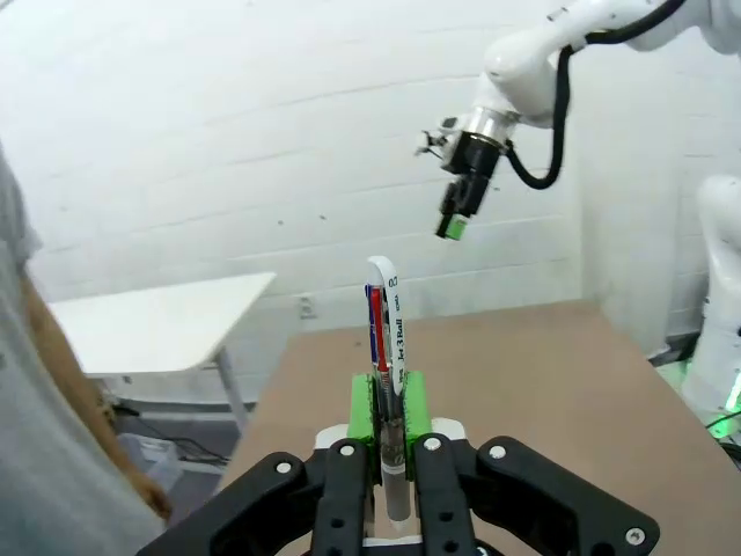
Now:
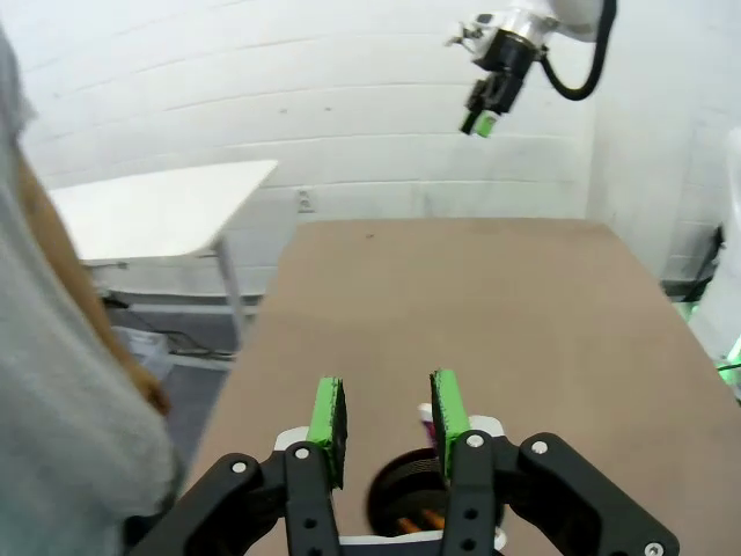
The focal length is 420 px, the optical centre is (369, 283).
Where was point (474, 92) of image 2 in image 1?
[446, 196]
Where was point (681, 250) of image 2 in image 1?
[683, 305]
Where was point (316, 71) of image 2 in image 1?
[306, 180]
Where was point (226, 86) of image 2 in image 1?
[221, 199]
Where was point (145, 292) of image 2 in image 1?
[155, 400]
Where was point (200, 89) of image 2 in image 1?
[197, 203]
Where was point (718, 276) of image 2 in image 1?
[706, 331]
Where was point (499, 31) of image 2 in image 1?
[463, 134]
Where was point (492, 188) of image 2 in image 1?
[487, 277]
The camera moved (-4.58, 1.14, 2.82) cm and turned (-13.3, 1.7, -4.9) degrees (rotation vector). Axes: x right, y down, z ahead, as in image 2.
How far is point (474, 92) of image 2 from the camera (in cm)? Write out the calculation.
Match in image 1: (446, 196)
Lens distortion: too large to triangulate
Depth ≈ 64.5 cm
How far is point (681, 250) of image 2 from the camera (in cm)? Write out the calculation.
Match in image 1: (683, 305)
Lens distortion: too large to triangulate
Depth ≈ 171.7 cm
